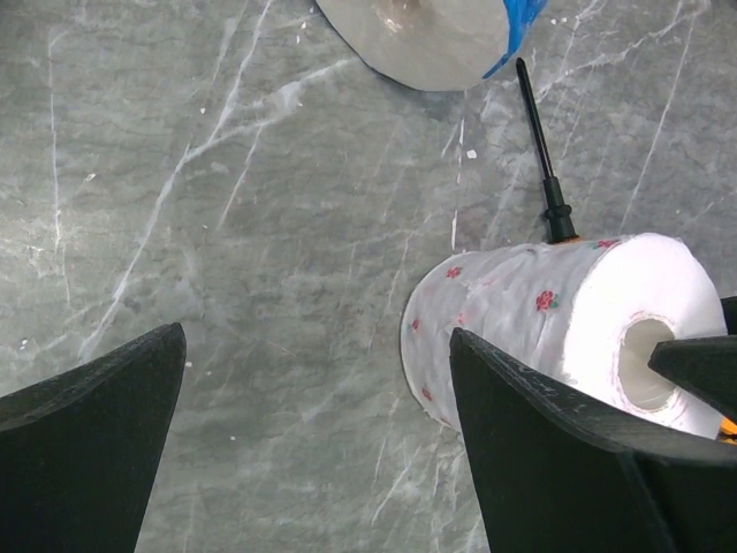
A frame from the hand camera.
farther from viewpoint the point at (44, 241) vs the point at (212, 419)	The point at (212, 419)
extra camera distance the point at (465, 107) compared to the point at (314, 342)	47 mm
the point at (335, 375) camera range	274 mm
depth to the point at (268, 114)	258 mm
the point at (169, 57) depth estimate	236 mm
